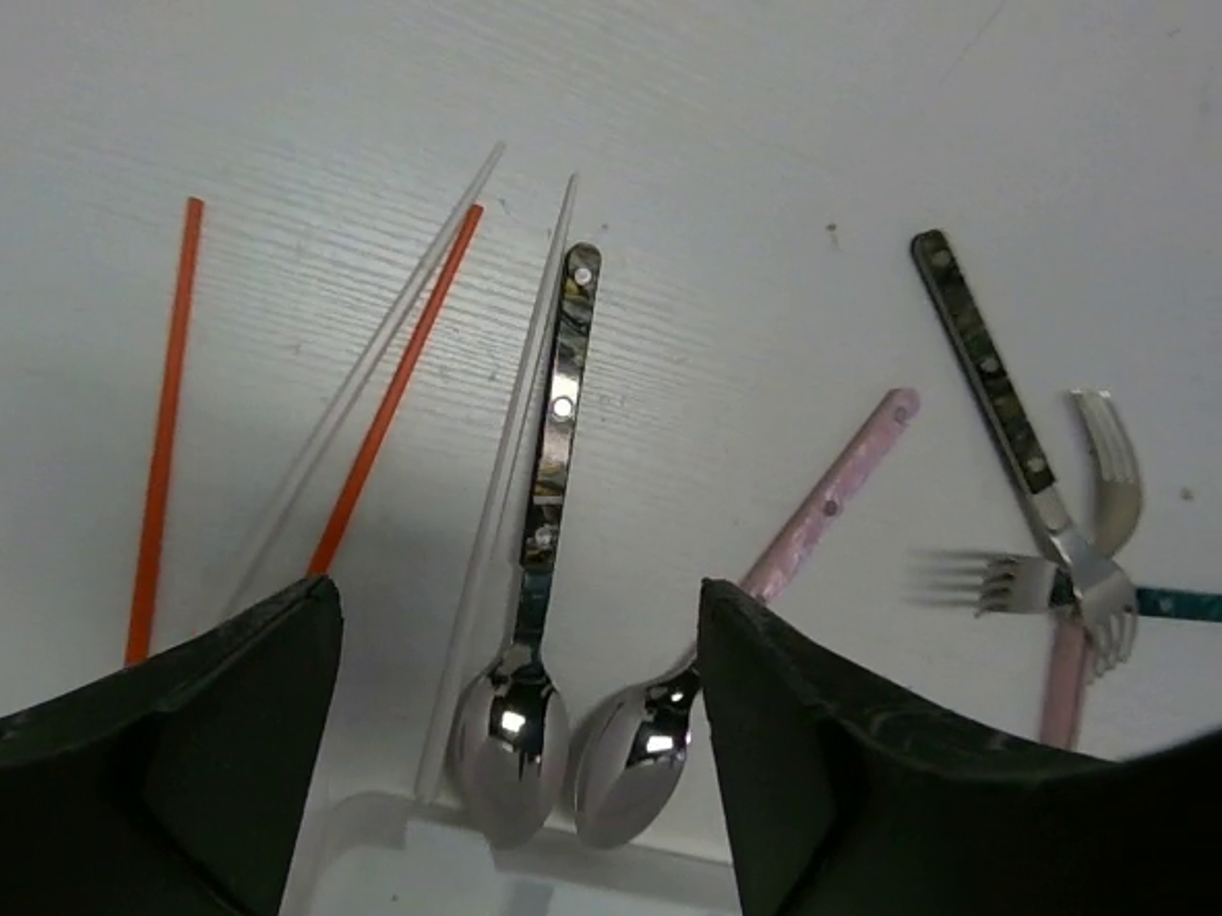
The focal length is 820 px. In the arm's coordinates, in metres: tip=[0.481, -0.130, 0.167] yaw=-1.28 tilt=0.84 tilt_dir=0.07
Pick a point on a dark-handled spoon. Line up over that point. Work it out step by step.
Dark-handled spoon: at (551, 497)
Where the gripper would land: (435, 520)
Gap right in the image: about 0.039 m
Gap up in the image: about 0.009 m
Image right, in the arm's axes = (cos(yaw), sin(yaw)) = (cos(-1.28), sin(-1.28)) = (0.287, -0.958)
Image up, in the arm's axes = (-sin(yaw), cos(yaw)) = (0.958, 0.287)
Move = gap right * image right + gap up * image up = 0.039 * (0.287, -0.958) + 0.009 * (0.958, 0.287) = (0.020, -0.035) m
Goal = tip + move = (0.481, -0.130) + (0.020, -0.035) = (0.501, -0.165) m
Length of the move = sqrt(0.020^2 + (-0.035)^2) = 0.040 m
Lined up before the move (within 0.02 m)? 0.040 >= 0.02, so no
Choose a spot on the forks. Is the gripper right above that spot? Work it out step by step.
Forks: at (1088, 569)
Where the gripper would land: (435, 520)
Gap right in the image: about 0.266 m
Gap up in the image: about -0.023 m
Image right, in the arm's axes = (cos(yaw), sin(yaw)) = (cos(-1.28), sin(-1.28)) = (0.287, -0.958)
Image up, in the arm's axes = (-sin(yaw), cos(yaw)) = (0.958, 0.287)
Move = gap right * image right + gap up * image up = 0.266 * (0.287, -0.958) + (-0.023) * (0.958, 0.287) = (0.054, -0.261) m
Goal = tip + move = (0.481, -0.130) + (0.054, -0.261) = (0.535, -0.391) m
Length of the move = sqrt(0.054^2 + (-0.261)^2) = 0.267 m
Lined up (within 0.02 m)? 0.267 >= 0.02, so no
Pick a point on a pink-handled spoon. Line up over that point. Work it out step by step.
Pink-handled spoon: at (778, 559)
Where the gripper would land: (435, 520)
Gap right in the image: about 0.130 m
Gap up in the image: about -0.016 m
Image right, in the arm's axes = (cos(yaw), sin(yaw)) = (cos(-1.28), sin(-1.28)) = (0.287, -0.958)
Image up, in the arm's axes = (-sin(yaw), cos(yaw)) = (0.958, 0.287)
Move = gap right * image right + gap up * image up = 0.130 * (0.287, -0.958) + (-0.016) * (0.958, 0.287) = (0.022, -0.129) m
Goal = tip + move = (0.481, -0.130) + (0.022, -0.129) = (0.503, -0.259) m
Length of the move = sqrt(0.022^2 + (-0.129)^2) = 0.131 m
Lined up before the move (within 0.02 m)? 0.131 >= 0.02, so no
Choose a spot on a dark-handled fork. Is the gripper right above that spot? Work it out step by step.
Dark-handled fork: at (979, 373)
Where the gripper would land: (435, 520)
Gap right in the image: about 0.211 m
Gap up in the image: about 0.056 m
Image right, in the arm's axes = (cos(yaw), sin(yaw)) = (cos(-1.28), sin(-1.28)) = (0.287, -0.958)
Image up, in the arm's axes = (-sin(yaw), cos(yaw)) = (0.958, 0.287)
Move = gap right * image right + gap up * image up = 0.211 * (0.287, -0.958) + 0.056 * (0.958, 0.287) = (0.114, -0.186) m
Goal = tip + move = (0.481, -0.130) + (0.114, -0.186) = (0.595, -0.316) m
Length of the move = sqrt(0.114^2 + (-0.186)^2) = 0.218 m
Lined up (within 0.02 m)? 0.218 >= 0.02, so no
